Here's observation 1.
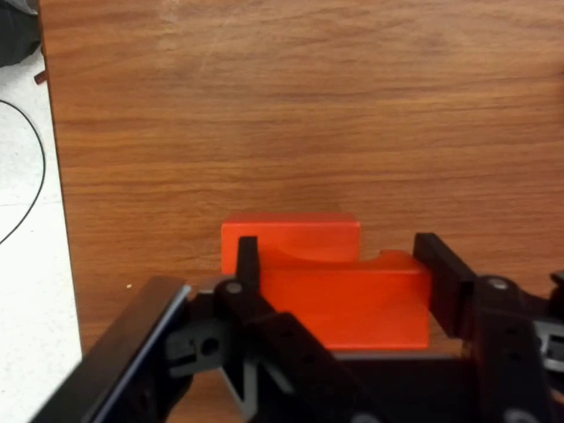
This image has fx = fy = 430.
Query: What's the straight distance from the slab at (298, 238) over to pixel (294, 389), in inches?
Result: roughly 4 inches
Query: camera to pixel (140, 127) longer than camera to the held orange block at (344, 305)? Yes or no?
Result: yes
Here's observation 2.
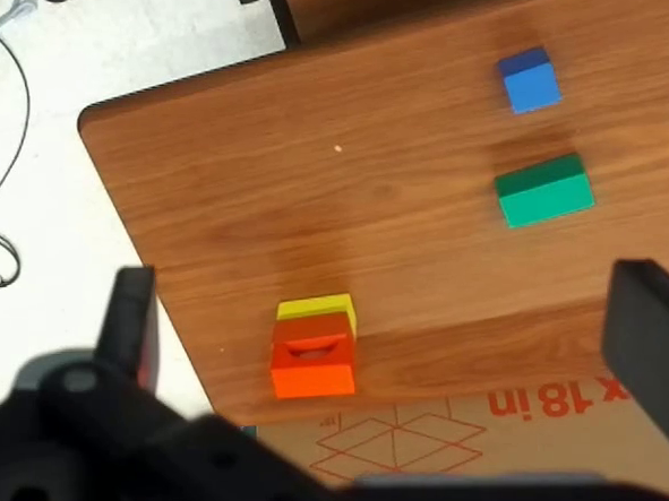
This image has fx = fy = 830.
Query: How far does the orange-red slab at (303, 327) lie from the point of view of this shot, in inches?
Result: roughly 27 inches
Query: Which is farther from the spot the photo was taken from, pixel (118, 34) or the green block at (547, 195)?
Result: pixel (118, 34)
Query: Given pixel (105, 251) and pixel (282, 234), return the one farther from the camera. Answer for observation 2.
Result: pixel (105, 251)
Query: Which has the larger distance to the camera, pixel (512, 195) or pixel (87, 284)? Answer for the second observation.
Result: pixel (87, 284)
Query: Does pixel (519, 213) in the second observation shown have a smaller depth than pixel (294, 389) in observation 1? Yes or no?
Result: no
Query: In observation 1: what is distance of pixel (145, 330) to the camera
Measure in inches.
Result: roughly 4 inches
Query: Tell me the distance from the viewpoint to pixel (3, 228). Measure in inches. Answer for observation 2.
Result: roughly 65 inches
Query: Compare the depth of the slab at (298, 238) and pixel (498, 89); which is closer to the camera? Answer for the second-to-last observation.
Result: the slab at (298, 238)
